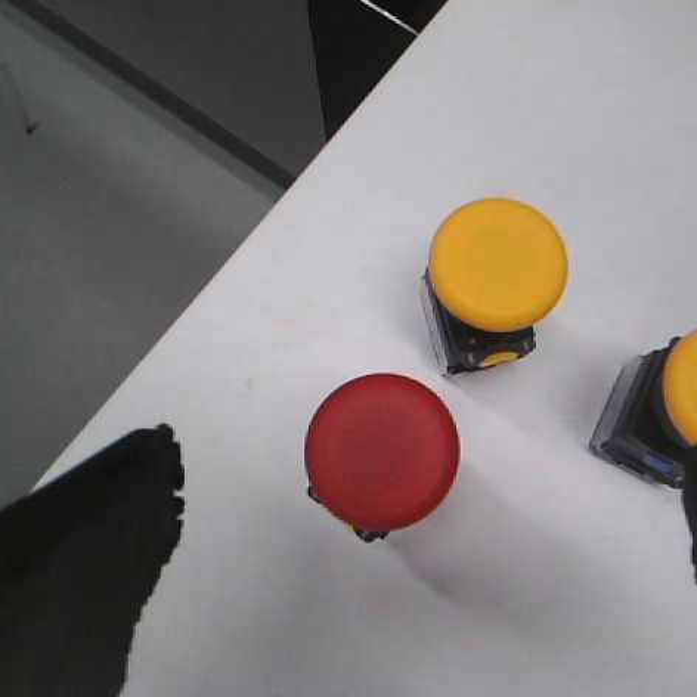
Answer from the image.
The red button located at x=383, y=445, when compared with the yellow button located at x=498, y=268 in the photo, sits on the left.
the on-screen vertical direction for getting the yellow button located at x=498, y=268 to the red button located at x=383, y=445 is down
